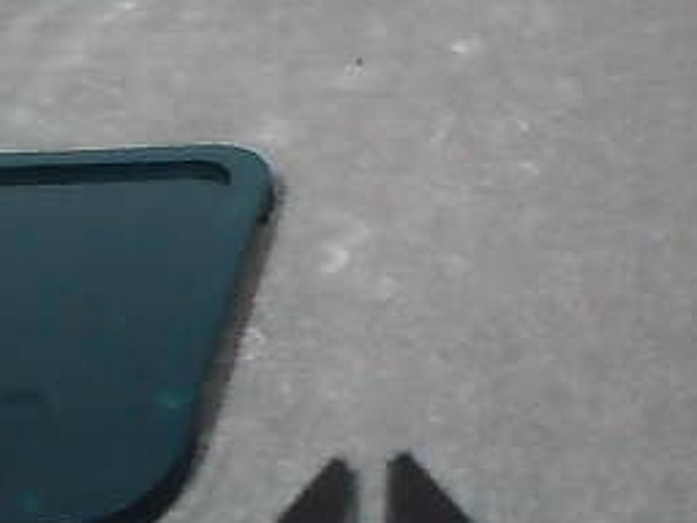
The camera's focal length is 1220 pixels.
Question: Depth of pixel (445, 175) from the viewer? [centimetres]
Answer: about 38.7 cm

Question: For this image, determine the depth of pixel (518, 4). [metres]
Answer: about 0.485 m

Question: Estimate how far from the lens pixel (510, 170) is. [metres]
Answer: about 0.386 m

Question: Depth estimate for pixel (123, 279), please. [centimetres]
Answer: about 35.3 cm

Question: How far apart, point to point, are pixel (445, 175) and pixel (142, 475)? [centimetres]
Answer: about 15.0 cm

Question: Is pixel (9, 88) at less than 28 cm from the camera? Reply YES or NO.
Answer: NO

